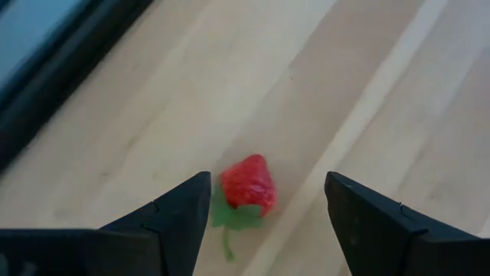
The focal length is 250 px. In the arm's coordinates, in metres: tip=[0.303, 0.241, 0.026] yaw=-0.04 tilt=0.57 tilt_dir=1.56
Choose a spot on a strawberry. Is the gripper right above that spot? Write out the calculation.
Strawberry: at (247, 184)
Where the gripper would land: (268, 185)
Error right in the picture ≈ -0.010 m
Error up in the picture ≈ 0.001 m
Picture right, in the arm's axes = (cos(yaw), sin(yaw)) = (cos(-0.04), sin(-0.04)) = (0.999, -0.040)
Picture up, in the arm's axes = (-sin(yaw), cos(yaw)) = (0.040, 0.999)
Move = error right × picture right + error up × picture up = -0.010 × (0.999, -0.040) + 0.001 × (0.040, 0.999) = (-0.010, 0.001) m
Goal = tip + move = (0.303, 0.241) + (-0.010, 0.001) = (0.293, 0.242) m
Distance to move = √((-0.010)² + 0.001²) = 0.010 m
Lined up (within 0.02 m)? 0.010 < 0.02, so yes
